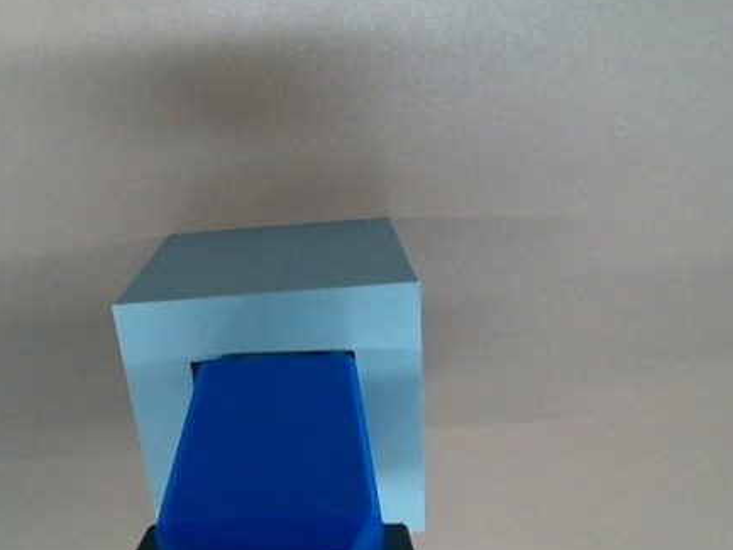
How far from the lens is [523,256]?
272 millimetres

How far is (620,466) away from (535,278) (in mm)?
106

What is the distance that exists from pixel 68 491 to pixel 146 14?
0.213 m

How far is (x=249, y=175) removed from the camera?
0.254 meters

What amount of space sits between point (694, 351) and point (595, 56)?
13.5 cm

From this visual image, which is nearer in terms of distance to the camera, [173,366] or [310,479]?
[310,479]

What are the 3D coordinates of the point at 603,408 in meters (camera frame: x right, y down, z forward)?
(0.106, 0.061, 0.297)

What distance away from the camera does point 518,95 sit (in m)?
0.253

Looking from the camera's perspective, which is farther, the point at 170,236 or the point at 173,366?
the point at 170,236

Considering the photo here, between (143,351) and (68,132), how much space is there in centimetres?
10.4

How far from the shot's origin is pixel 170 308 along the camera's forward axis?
18.7 centimetres

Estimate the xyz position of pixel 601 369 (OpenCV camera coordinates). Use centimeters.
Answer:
(10.3, 4.2, 29.1)

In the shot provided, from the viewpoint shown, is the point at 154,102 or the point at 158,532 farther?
the point at 154,102

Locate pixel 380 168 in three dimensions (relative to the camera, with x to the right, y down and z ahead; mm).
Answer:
(5, -41, 257)

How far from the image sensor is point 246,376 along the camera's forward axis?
17.9 centimetres

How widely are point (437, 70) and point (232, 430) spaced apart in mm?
157

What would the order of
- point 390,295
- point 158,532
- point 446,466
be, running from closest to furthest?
point 158,532 < point 390,295 < point 446,466

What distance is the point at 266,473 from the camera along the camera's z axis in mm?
141

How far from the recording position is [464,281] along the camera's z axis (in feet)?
0.899

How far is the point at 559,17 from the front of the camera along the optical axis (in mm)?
245

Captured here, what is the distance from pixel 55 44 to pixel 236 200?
0.085 m

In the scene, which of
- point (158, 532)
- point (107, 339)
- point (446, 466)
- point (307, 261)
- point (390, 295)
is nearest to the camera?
point (158, 532)

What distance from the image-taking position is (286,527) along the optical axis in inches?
5.00
